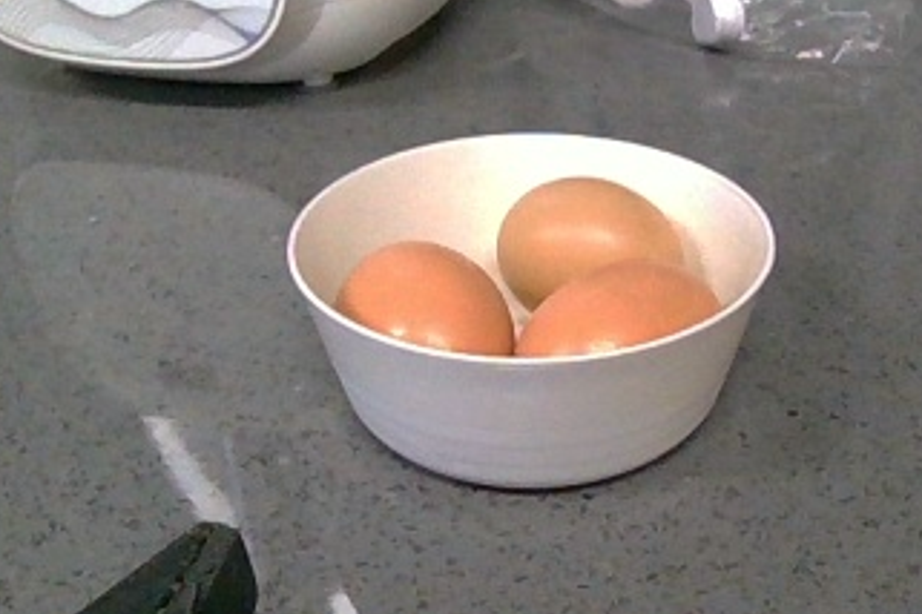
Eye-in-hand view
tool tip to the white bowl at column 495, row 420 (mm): 154
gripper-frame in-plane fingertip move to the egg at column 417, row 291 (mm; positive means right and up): -52, -63
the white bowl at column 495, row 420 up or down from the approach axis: down
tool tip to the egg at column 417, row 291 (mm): 180
